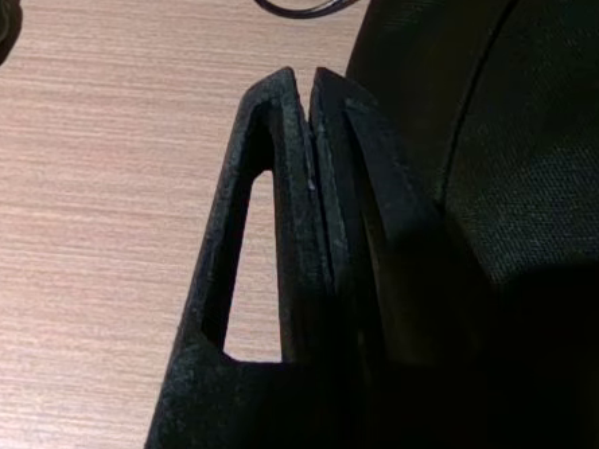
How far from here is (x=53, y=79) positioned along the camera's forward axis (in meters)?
0.350

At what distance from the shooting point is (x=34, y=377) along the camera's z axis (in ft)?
1.002

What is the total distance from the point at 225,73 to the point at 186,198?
59 mm

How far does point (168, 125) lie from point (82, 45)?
0.055m

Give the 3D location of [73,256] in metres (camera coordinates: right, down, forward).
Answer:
(-0.085, 0.012, 0.324)

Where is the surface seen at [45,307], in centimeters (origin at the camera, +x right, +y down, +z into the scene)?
(-9.3, 3.0, 31.5)

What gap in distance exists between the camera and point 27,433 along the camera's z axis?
0.298m

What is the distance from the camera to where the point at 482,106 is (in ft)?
0.693

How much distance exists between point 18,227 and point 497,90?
0.196m

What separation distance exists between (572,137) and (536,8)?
4.9cm

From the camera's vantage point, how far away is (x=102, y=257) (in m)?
0.324

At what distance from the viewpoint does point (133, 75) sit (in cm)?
35.4

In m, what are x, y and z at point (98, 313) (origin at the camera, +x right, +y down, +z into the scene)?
(-0.073, 0.032, 0.316)

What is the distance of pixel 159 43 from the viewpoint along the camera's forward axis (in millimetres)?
361

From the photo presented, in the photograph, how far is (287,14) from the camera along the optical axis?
1.210ft

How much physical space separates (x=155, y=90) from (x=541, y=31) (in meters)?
0.184

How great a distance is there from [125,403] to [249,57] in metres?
0.150

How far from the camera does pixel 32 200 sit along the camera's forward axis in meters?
0.330
